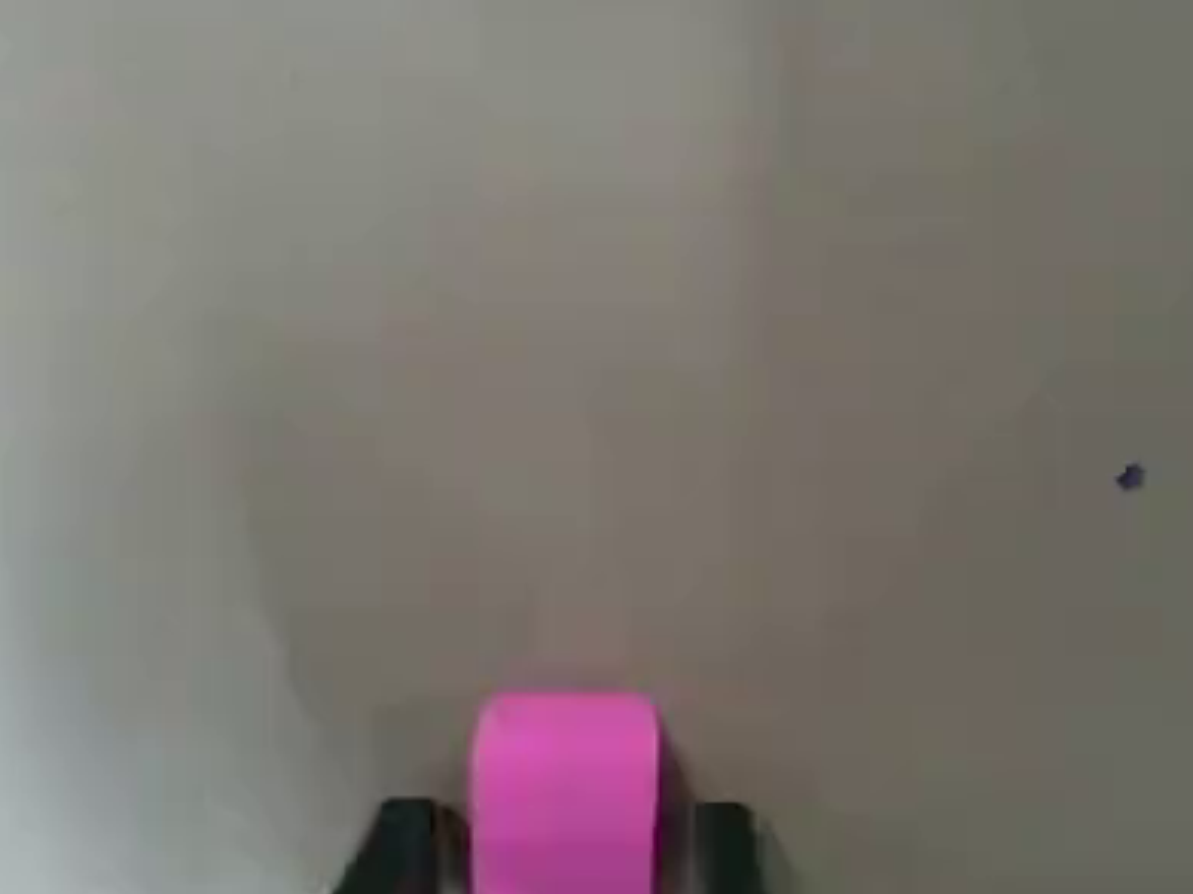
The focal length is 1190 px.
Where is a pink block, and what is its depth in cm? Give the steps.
Position in the image: (559, 764)
Edges: (471, 829), (654, 829)
Apparent span = 654 − 471 = 183 px
Physical span ≈ 2.3 cm
Depth = focal length × physical span / apparent span = 1190 × 2.3 / 183 = 15.0 cm
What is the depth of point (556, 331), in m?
0.148
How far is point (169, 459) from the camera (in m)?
0.153
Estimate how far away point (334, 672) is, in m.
0.159
